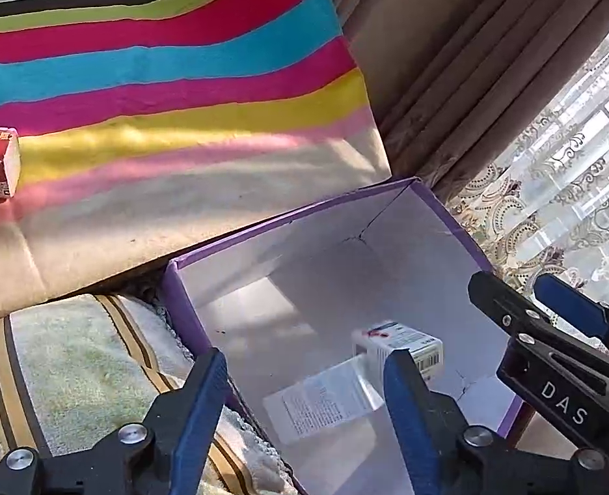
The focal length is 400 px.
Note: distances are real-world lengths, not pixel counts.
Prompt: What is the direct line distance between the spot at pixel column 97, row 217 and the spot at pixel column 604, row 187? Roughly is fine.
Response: 1.05 meters

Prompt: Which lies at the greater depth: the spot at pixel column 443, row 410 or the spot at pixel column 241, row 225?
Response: The spot at pixel column 241, row 225

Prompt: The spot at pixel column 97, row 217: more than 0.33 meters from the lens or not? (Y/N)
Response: N

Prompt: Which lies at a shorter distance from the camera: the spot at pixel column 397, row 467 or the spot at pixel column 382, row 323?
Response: The spot at pixel column 397, row 467

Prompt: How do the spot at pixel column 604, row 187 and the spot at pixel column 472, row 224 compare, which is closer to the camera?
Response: The spot at pixel column 604, row 187

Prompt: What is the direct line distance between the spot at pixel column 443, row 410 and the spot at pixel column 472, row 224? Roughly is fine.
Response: 1.15 meters

